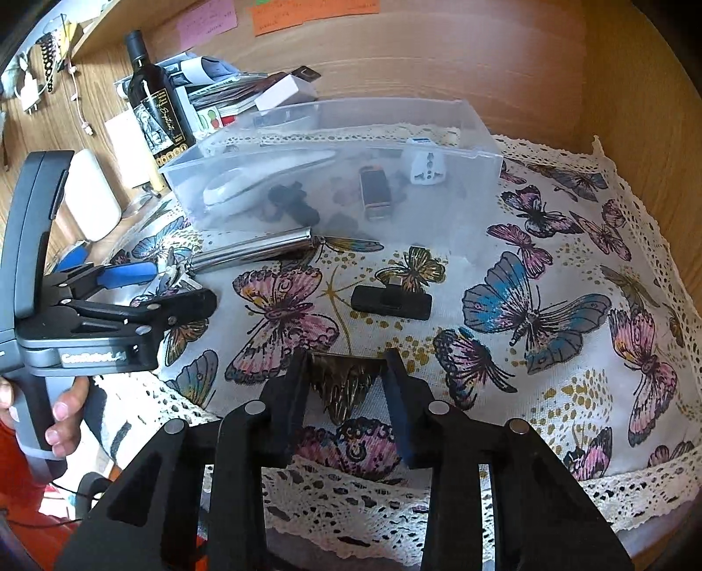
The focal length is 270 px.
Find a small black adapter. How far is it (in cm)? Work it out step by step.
Position in the image: (391, 301)
Opposite edges: (351, 295), (431, 305)
Apparent span = sqrt((431 - 351)^2 + (305 - 295)^2) = 81 px
Actual span: about 4.4 cm
Distance from the camera = focal length * actual span / apparent span = 270 * 4.4 / 81 = 14.7 cm
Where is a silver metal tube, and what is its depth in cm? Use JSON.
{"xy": [255, 249], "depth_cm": 18.0}
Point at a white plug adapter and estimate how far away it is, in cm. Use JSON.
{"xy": [428, 166], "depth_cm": 12.6}
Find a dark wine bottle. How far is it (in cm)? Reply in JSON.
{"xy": [158, 101], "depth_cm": 23.5}
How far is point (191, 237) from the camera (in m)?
0.220
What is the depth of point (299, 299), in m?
0.158
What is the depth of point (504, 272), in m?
0.150
